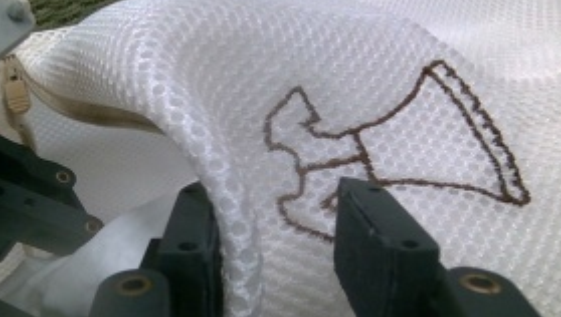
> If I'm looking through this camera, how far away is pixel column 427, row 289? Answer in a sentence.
The depth is 74 millimetres.
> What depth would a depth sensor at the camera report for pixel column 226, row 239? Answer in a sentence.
I'd estimate 84 millimetres.
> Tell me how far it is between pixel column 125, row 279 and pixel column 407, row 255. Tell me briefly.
Somewhere around 46 millimetres.
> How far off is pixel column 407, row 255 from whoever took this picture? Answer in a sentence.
Pixel column 407, row 255 sits about 73 millimetres away.
